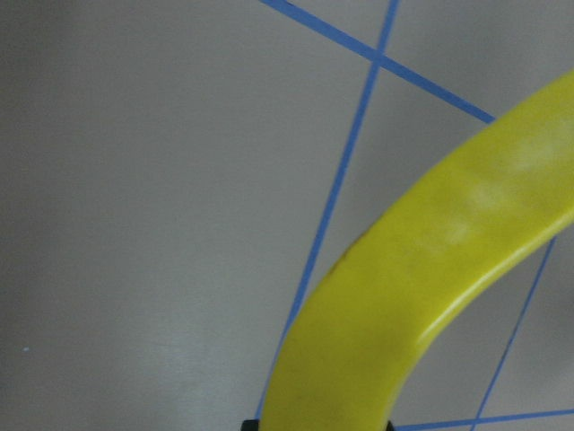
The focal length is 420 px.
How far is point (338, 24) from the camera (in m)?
0.334
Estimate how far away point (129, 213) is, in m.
0.307
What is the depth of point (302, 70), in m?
0.332
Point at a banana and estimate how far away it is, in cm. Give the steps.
Location: (497, 197)
Endpoints: (380, 217), (471, 300)
Apparent size = sqrt((471 - 380)**2 + (300 - 217)**2) = 123 px
Physical size ~ 2.8 cm
Distance = focal length * physical size / apparent size = 420 * 2.8 / 123 = 9.6 cm
